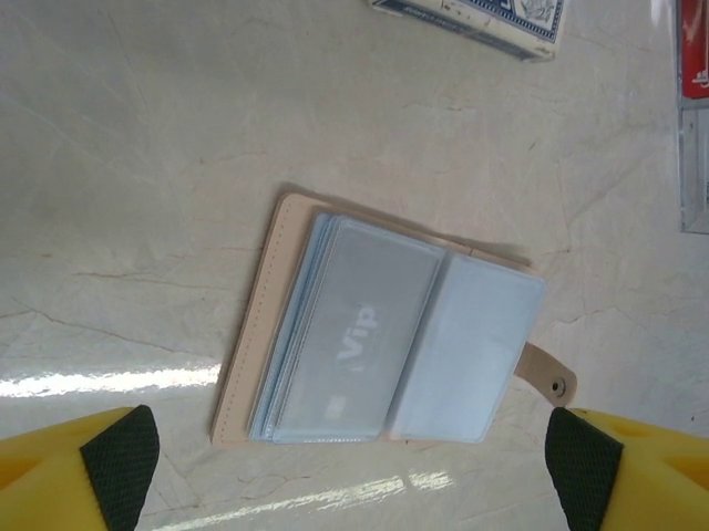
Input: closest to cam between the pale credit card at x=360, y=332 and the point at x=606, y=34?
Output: The pale credit card at x=360, y=332.
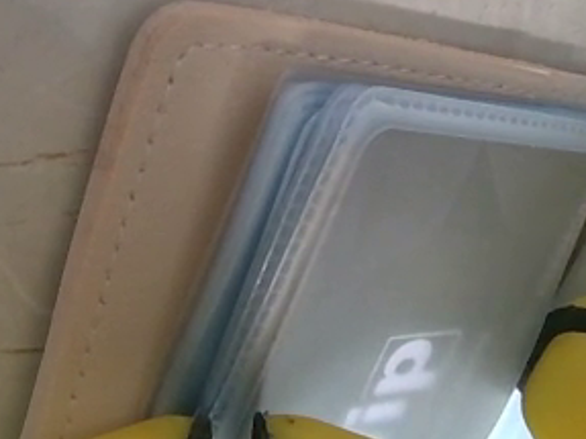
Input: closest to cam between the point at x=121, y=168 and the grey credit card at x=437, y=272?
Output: The point at x=121, y=168.
